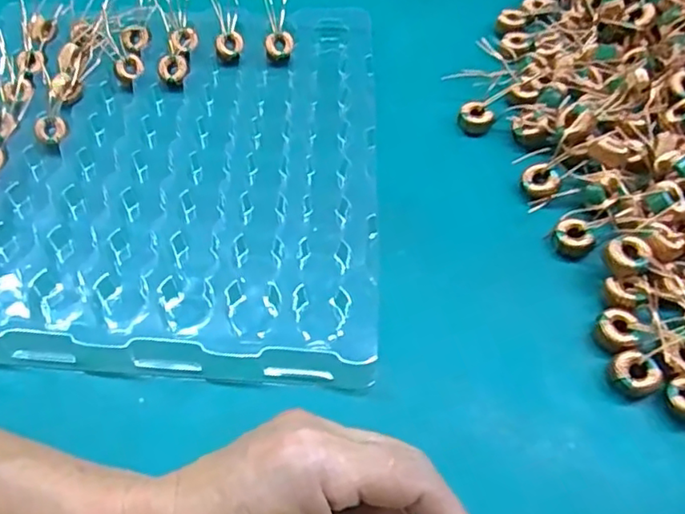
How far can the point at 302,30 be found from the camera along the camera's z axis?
455 millimetres

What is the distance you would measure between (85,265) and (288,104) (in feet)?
0.580

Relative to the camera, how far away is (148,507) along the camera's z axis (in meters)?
0.229

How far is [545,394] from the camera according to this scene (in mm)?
337

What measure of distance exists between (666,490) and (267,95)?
1.056ft

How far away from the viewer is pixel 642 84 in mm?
416

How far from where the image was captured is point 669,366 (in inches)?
13.17

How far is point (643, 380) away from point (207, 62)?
0.334 meters

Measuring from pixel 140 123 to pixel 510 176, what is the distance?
24.3 centimetres

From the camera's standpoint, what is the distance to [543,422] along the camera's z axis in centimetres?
33.0

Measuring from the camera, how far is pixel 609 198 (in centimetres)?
38.5

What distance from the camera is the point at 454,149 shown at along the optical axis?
1.371 feet

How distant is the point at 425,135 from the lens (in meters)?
0.421

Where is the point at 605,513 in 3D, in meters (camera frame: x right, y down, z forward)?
(0.119, 0.120, 0.311)

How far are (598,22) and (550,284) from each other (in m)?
0.199

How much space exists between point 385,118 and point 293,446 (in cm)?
26.2

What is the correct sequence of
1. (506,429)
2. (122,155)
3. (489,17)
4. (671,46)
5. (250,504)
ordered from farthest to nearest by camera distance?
(489,17) → (671,46) → (122,155) → (506,429) → (250,504)

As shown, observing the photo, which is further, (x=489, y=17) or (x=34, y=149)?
(x=489, y=17)

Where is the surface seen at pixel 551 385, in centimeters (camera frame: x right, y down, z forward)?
(10.5, 6.6, 33.9)

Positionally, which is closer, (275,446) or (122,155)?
(275,446)

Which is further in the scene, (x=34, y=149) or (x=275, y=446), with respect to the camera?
(x=34, y=149)

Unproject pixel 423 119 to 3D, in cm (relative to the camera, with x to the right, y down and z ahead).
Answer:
(5.1, -9.3, 42.5)

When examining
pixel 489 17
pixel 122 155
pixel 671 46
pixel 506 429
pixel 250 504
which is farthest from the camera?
pixel 489 17
